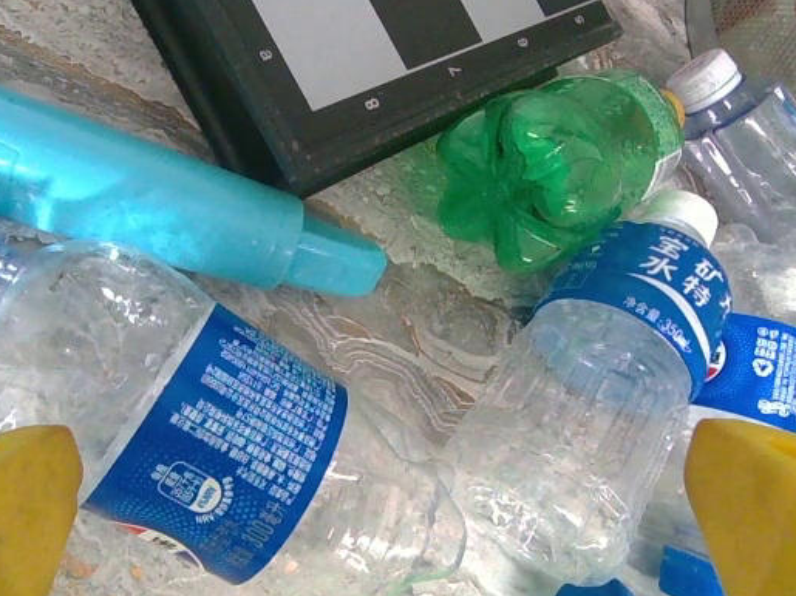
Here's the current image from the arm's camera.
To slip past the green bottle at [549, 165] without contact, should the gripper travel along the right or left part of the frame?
left
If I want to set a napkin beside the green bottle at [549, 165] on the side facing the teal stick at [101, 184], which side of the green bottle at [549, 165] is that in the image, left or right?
left
